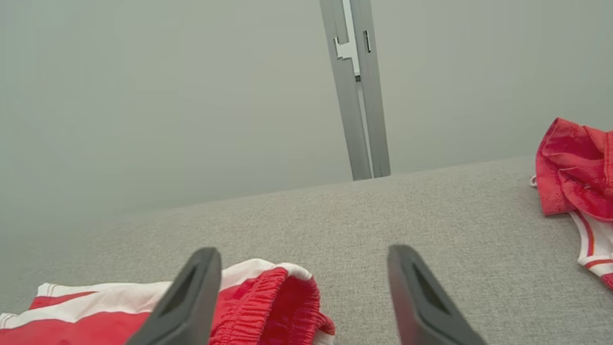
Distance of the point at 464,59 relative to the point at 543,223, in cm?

44.2 centimetres.

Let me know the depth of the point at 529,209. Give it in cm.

36.5 centimetres.

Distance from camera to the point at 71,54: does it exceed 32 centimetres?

Yes.

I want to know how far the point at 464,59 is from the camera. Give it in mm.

720 millimetres.

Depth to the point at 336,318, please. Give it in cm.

28.6 centimetres.

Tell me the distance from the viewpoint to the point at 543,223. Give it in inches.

13.5 inches.

